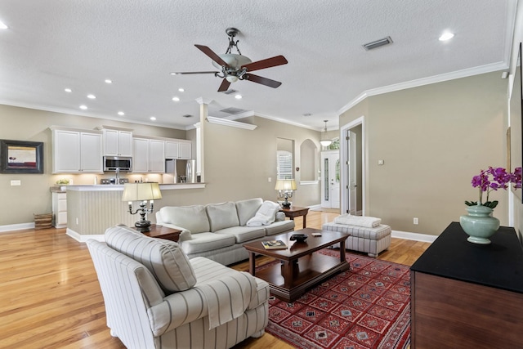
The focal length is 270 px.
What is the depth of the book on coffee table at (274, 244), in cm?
291.3
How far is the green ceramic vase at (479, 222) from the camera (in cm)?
165.4
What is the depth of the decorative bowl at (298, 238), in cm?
316.6
